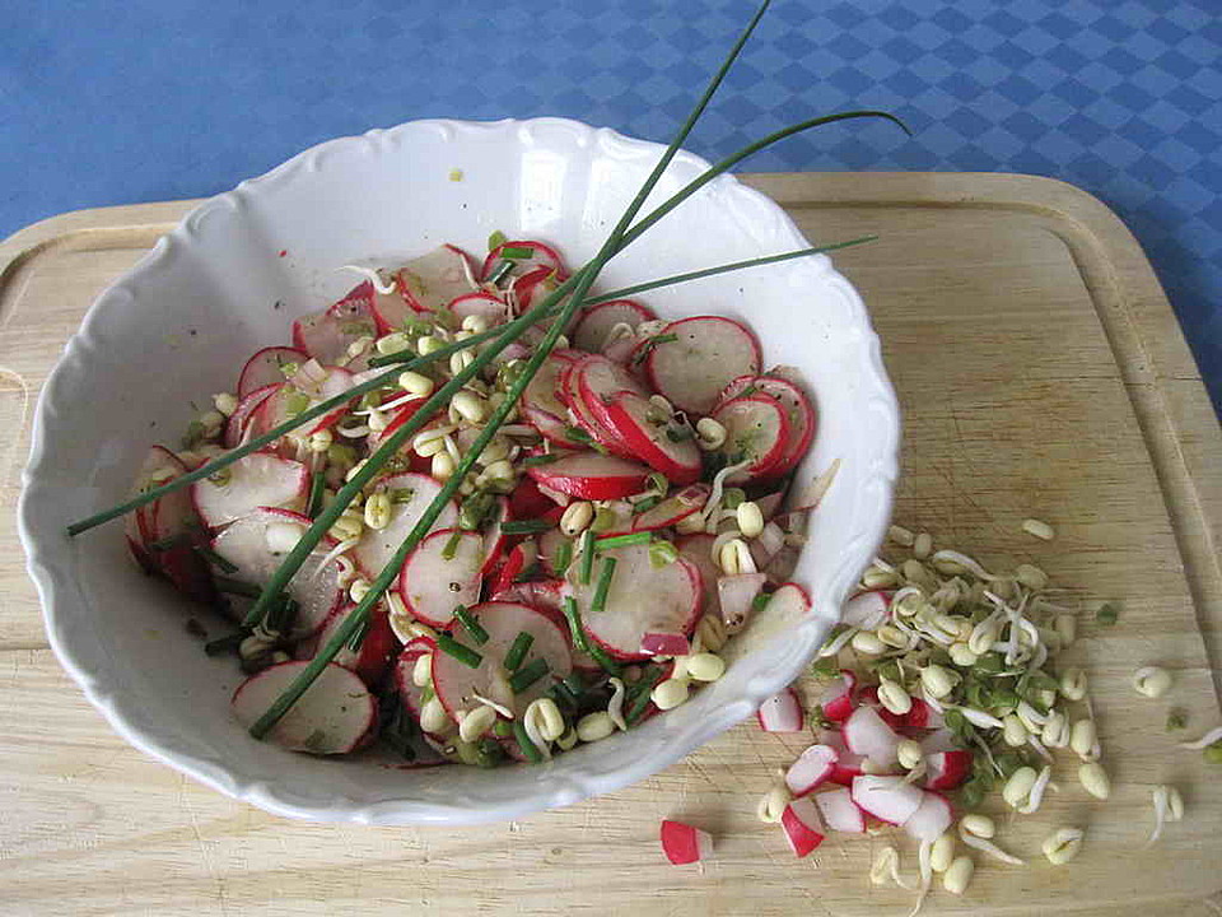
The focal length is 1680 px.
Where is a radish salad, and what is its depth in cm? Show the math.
Position in the image: (522, 534)
Edges: (140, 559), (817, 488)
Apparent size = √((817 - 140)² + (559 - 488)²) = 681 px
Physical size ≈ 17.2 cm
Distance from the camera = focal length × physical size / apparent size = 1680 × 17.2 / 681 = 42.4 cm
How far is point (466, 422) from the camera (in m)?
0.435
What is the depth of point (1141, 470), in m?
0.481
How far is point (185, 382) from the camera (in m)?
0.461
